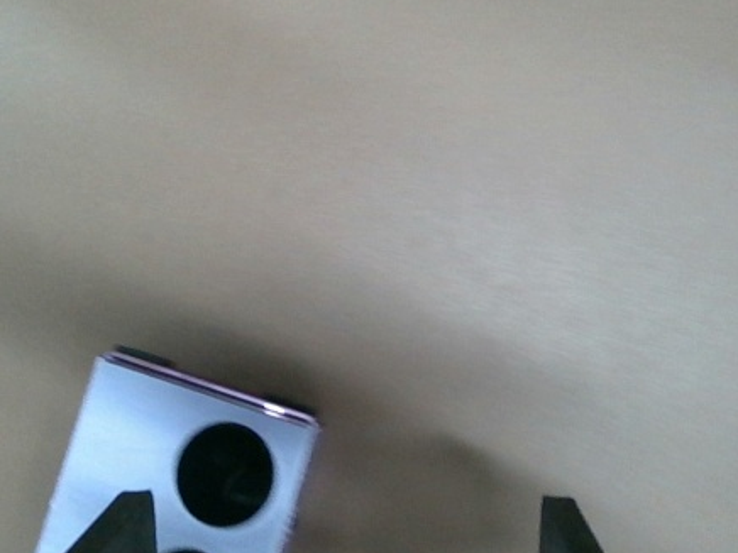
<question>I want to know how far the phone @ (180,531) is from the camera.
A) 4.1 inches
B) 14.0 inches
C) 2.2 inches
D) 7.6 inches</question>
<answer>D</answer>
<question>I want to know how far point (22,359) is from the camera.
A) 4.5 inches
B) 2.2 inches
C) 9.1 inches</question>
<answer>C</answer>
<question>How much distance separates the camera from point (26,171)?
A) 20.2 inches
B) 44.0 inches
C) 95.8 inches
D) 9.3 inches</question>
<answer>D</answer>
<question>Estimate how far from the lens point (501,213) is.
A) 8.5 inches
B) 2.7 inches
C) 4.8 inches
D) 15.2 inches</question>
<answer>A</answer>
<question>Quick one: depth of point (347,361)?
A) 13.0 inches
B) 8.6 inches</question>
<answer>B</answer>
<question>Point (380,169) — depth?
A) 0.9 inches
B) 1.8 inches
C) 8.7 inches
D) 4.0 inches</question>
<answer>C</answer>
